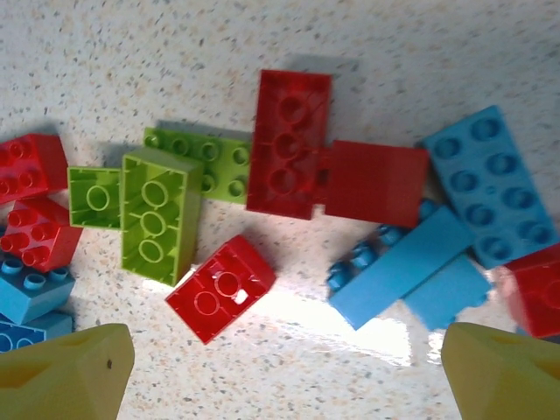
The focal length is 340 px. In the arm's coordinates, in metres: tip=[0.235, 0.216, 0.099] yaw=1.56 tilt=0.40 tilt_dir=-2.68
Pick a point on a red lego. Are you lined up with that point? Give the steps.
Red lego: at (39, 236)
Where the gripper would land: (317, 261)
Gap right in the image ≈ -0.152 m
Gap up in the image ≈ 0.012 m
Image right, in the arm's axes = (cos(yaw), sin(yaw)) = (cos(1.56), sin(1.56)) = (0.011, 1.000)
Image up, in the arm's axes = (-sin(yaw), cos(yaw)) = (-1.000, 0.011)
Move = gap right * image right + gap up * image up = -0.152 * (0.011, 1.000) + 0.012 * (-1.000, 0.011) = (-0.014, -0.152) m
New position = tip + move = (0.235, 0.216) + (-0.014, -0.152) = (0.221, 0.064) m
Length of the move = sqrt((-0.014)^2 + (-0.152)^2) = 0.153 m
Lined up (within 0.02 m)? 0.153 >= 0.02, so no
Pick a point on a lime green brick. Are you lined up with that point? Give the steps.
Lime green brick: at (162, 183)
Where the gripper would land: (317, 261)
Gap right in the image ≈ -0.067 m
Gap up in the image ≈ 0.041 m
Image right, in the arm's axes = (cos(yaw), sin(yaw)) = (cos(1.56), sin(1.56)) = (0.011, 1.000)
Image up, in the arm's axes = (-sin(yaw), cos(yaw)) = (-1.000, 0.011)
Move = gap right * image right + gap up * image up = -0.067 * (0.011, 1.000) + 0.041 * (-1.000, 0.011) = (-0.042, -0.067) m
New position = tip + move = (0.235, 0.216) + (-0.042, -0.067) = (0.193, 0.149) m
Length of the move = sqrt((-0.042)^2 + (-0.067)^2) = 0.079 m
Lined up (within 0.02 m)? 0.079 >= 0.02, so no
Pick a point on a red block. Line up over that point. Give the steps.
Red block: at (232, 280)
Where the gripper would land: (317, 261)
Gap right in the image ≈ -0.041 m
Gap up in the image ≈ -0.007 m
Image right, in the arm's axes = (cos(yaw), sin(yaw)) = (cos(1.56), sin(1.56)) = (0.011, 1.000)
Image up, in the arm's axes = (-sin(yaw), cos(yaw)) = (-1.000, 0.011)
Move = gap right * image right + gap up * image up = -0.041 * (0.011, 1.000) + (-0.007) * (-1.000, 0.011) = (0.007, -0.041) m
New position = tip + move = (0.235, 0.216) + (0.007, -0.041) = (0.242, 0.175) m
Length of the move = sqrt(0.007^2 + (-0.041)^2) = 0.042 m
Lined up before moving (within 0.02 m)? 0.042 >= 0.02, so no
